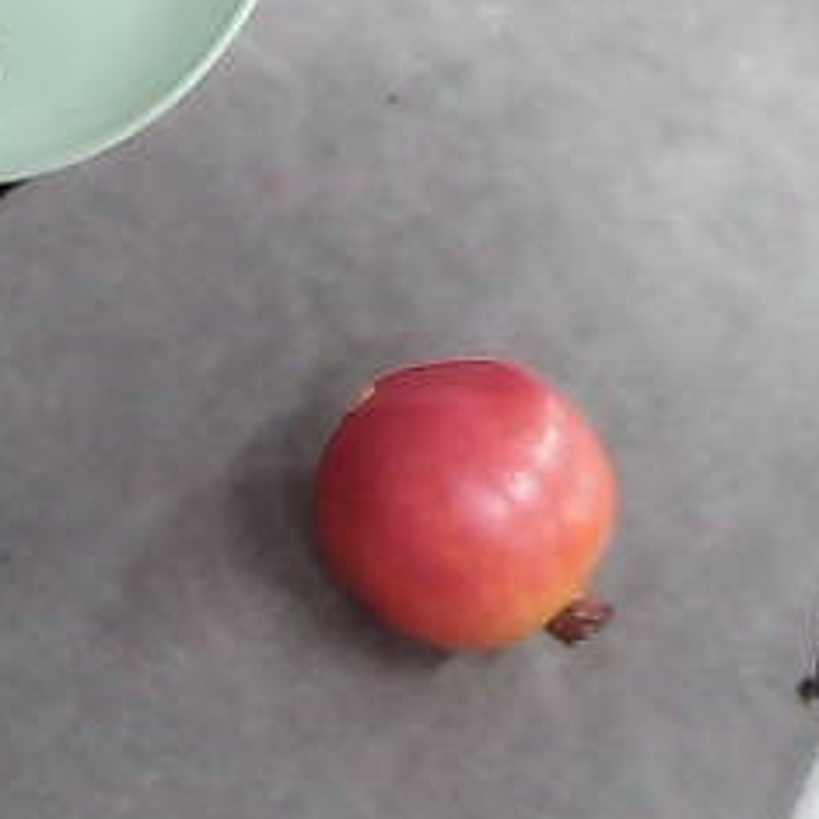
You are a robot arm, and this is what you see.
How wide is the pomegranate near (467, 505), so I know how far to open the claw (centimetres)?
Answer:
8.3 cm.
